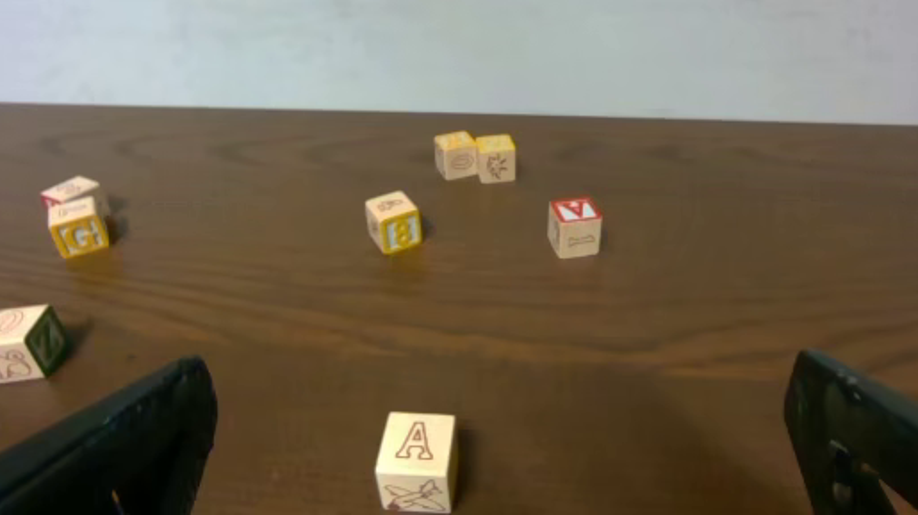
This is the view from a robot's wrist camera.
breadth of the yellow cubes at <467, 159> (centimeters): 3.6
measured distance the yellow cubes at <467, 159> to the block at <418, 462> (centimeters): 28.7
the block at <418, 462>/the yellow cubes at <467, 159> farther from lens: yellow cubes
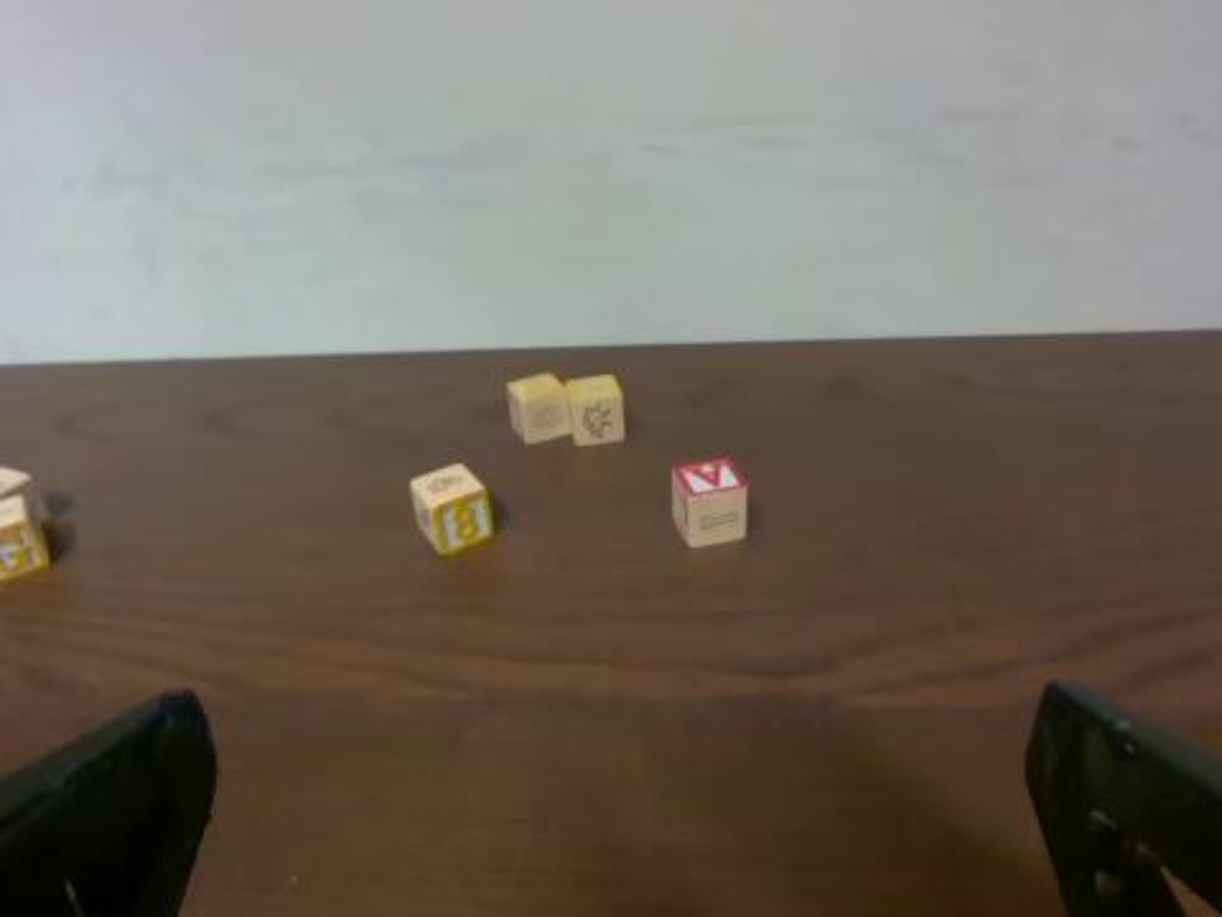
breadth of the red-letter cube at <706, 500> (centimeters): 3.5
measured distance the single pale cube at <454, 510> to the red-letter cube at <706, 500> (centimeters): 12.1
